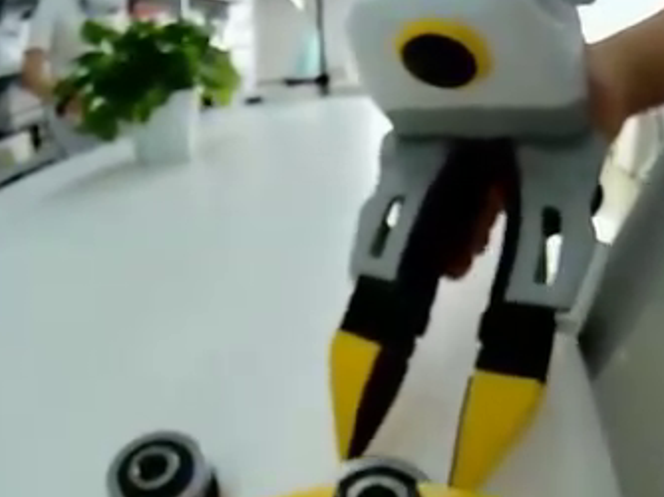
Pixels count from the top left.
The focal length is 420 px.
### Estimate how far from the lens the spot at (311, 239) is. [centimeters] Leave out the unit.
35.2

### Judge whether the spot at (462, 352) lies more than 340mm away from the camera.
No

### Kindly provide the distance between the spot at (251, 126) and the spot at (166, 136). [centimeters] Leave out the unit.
38.5

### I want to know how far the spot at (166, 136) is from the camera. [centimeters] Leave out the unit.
72.5

